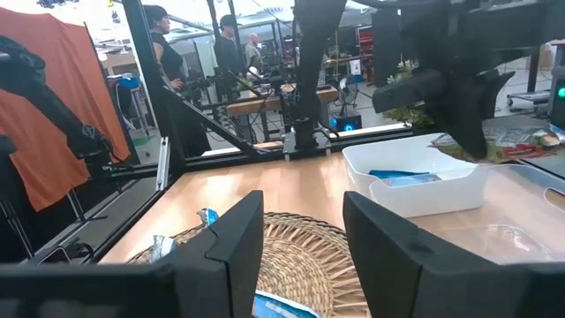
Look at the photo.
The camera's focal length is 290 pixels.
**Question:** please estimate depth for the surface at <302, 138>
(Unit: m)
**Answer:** 0.761 meters

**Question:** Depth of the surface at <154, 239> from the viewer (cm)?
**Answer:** 43.2 centimeters

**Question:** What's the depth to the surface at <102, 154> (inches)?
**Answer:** 31.8 inches

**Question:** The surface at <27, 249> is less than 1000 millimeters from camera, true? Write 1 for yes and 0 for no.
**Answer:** 0

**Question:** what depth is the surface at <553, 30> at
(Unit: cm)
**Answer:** 20.8 centimeters

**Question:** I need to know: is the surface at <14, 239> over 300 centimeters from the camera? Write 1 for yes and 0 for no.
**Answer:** 0

